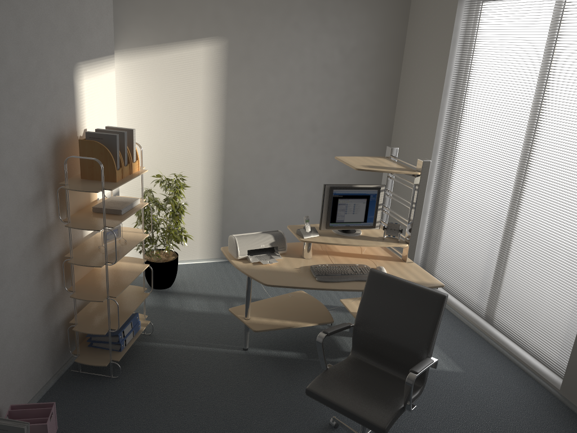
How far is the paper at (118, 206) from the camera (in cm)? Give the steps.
Endpoints: (99, 200), (139, 203)
Real size: about 28.6 cm
Apparent size = sqrt((139 - 99)^2 + (203 - 200)^2) = 40 px
Focal length: about 500 px
Distance = focal length * real size / apparent size = 500 * 28.6 / 40 = 357.5 cm
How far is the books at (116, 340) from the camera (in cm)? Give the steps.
Endpoints: (89, 345), (140, 326)
Real size: about 40.8 cm
Apparent size = sqrt((140 - 89)^2 + (345 - 326)^2) = 54 px
Distance = focal length * real size / apparent size = 500 * 40.8 / 54 = 377.8 cm
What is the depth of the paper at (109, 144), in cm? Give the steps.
Endpoints: (86, 132), (119, 163)
Real size: about 29.9 cm
Apparent size = sqrt((119 - 86)^2 + (163 - 132)^2) = 45 px
Distance = focal length * real size / apparent size = 500 * 29.9 / 45 = 332.2 cm
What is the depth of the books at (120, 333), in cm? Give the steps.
Endpoints: (89, 346), (140, 321)
Real size: about 41.7 cm
Apparent size = sqrt((140 - 89)^2 + (346 - 321)^2) = 57 px
Distance = focal length * real size / apparent size = 500 * 41.7 / 57 = 365.8 cm
